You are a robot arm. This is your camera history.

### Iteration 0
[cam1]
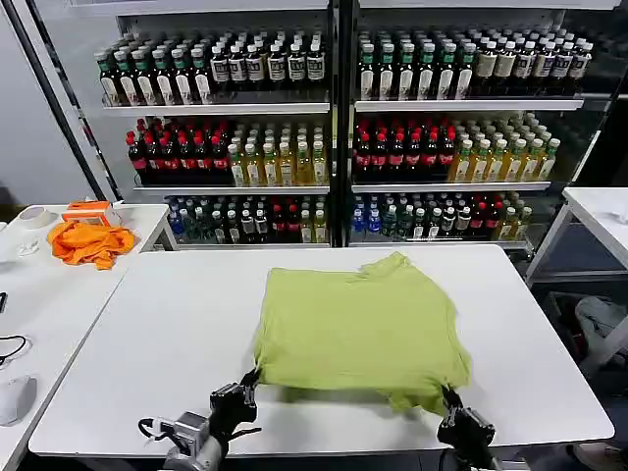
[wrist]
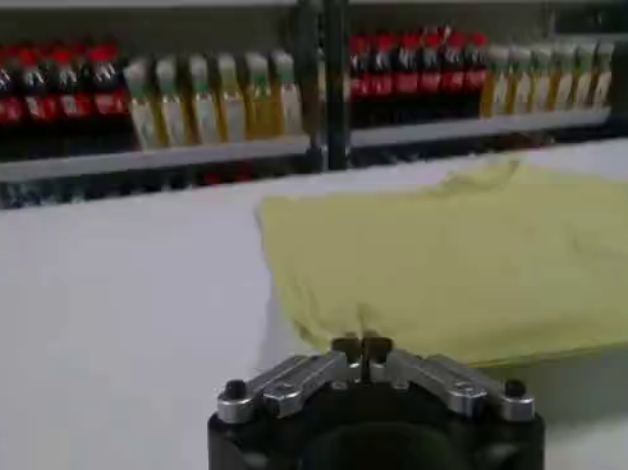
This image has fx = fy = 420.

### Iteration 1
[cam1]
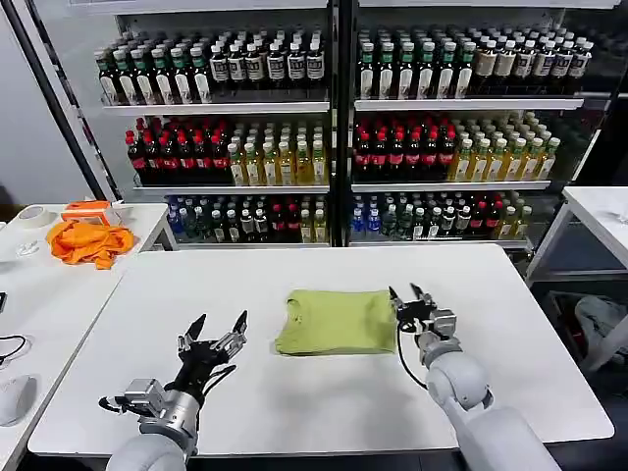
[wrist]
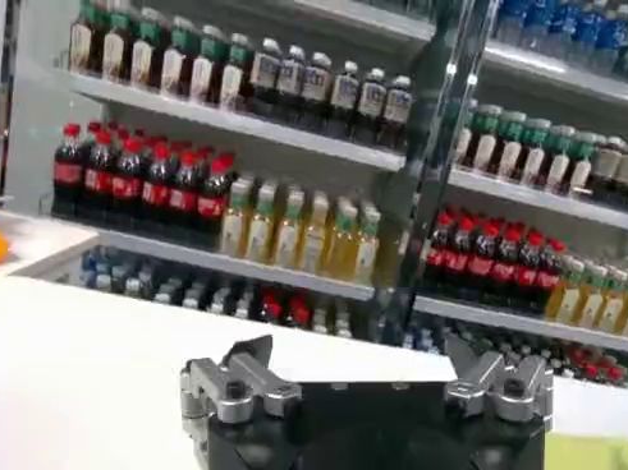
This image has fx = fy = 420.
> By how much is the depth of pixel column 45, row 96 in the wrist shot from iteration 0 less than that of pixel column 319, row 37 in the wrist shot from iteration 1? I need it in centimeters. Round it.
31 centimeters
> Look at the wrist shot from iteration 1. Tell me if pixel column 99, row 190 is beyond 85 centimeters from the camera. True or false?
True
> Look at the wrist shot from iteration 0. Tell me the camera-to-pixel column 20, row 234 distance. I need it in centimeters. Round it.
About 51 centimeters
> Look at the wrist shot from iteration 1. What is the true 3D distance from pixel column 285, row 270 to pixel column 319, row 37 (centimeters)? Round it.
About 73 centimeters
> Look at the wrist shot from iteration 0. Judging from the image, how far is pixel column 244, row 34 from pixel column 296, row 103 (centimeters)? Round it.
About 34 centimeters
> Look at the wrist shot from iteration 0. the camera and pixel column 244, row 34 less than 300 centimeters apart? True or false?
True
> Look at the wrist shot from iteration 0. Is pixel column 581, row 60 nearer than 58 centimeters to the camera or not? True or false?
False
